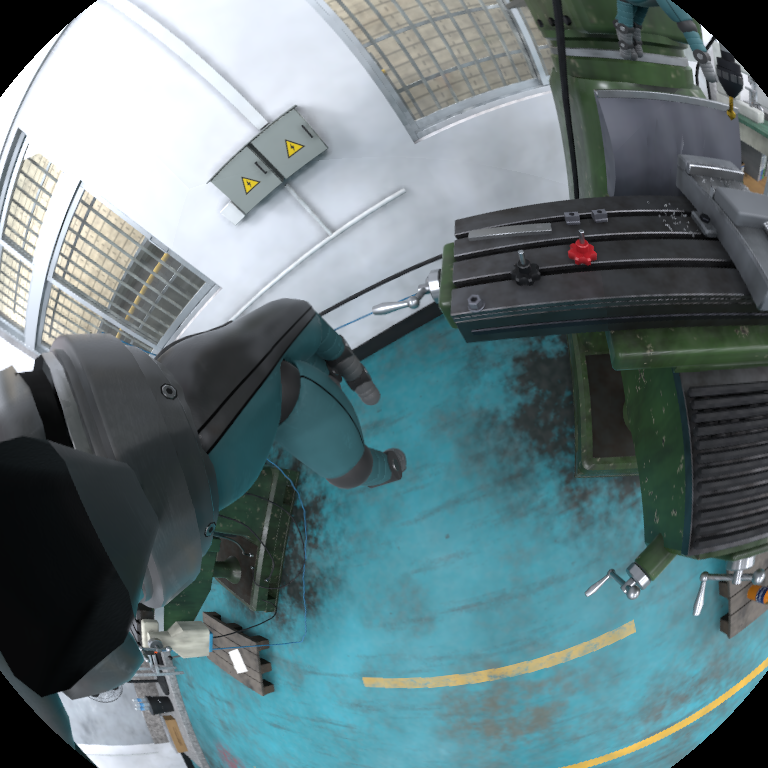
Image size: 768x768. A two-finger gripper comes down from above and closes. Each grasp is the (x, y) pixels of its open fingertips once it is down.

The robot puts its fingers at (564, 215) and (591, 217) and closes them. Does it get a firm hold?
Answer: No

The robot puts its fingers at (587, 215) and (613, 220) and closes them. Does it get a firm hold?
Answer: Yes

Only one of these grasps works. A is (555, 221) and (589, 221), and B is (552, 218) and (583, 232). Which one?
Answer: A

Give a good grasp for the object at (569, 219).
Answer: [[558, 214], [588, 227]]

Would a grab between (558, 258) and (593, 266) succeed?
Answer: No

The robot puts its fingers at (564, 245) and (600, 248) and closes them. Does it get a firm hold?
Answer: Yes

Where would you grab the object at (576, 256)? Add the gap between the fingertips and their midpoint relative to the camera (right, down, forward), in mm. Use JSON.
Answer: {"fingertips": [[565, 245], [599, 249]], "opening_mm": 53, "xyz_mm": [285, -196, 314]}

